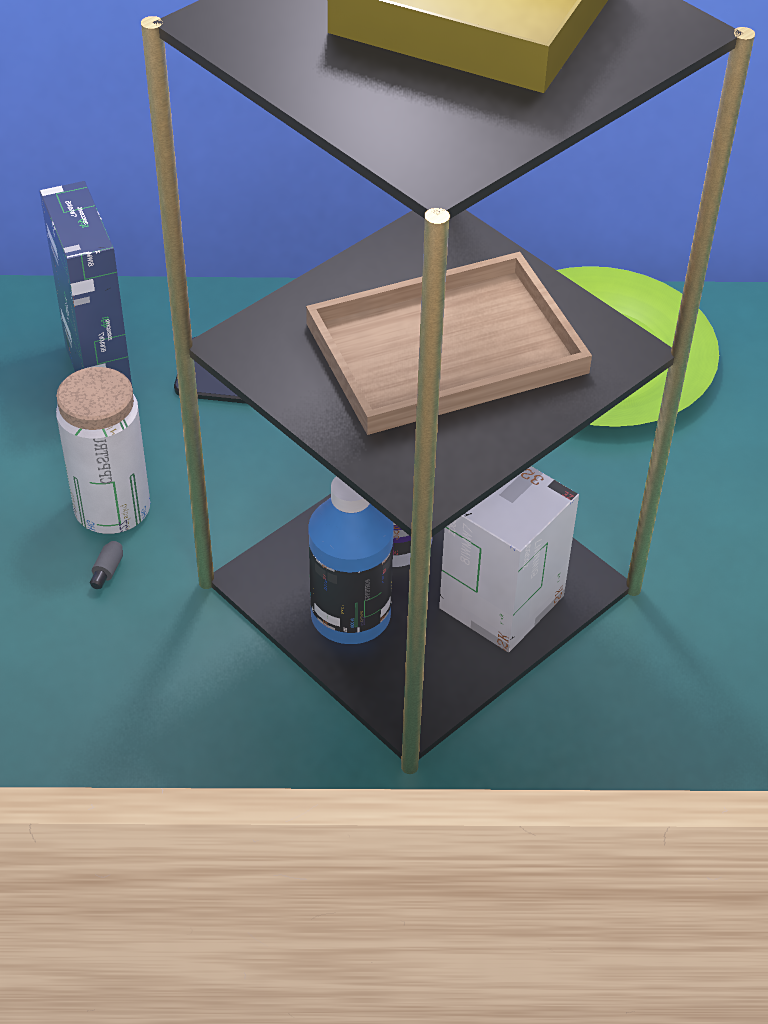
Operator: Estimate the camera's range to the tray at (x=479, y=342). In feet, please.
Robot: It's roughly 4.0 feet from the lens.
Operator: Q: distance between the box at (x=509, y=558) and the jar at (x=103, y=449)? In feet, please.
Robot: Best guess: 1.1 feet.
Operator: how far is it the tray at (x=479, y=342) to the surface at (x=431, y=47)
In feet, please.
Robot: Estimated: 0.9 feet.
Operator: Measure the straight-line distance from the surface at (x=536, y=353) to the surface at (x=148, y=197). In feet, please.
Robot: Somewhere around 2.7 feet.
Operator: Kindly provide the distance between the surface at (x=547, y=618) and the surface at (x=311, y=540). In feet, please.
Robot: Straight line: 0.7 feet.
